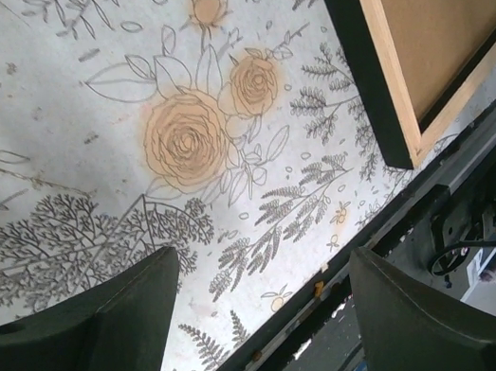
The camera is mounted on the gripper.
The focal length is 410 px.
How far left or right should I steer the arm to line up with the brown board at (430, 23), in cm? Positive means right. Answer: 9.8
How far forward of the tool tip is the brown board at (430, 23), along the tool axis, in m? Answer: 0.158
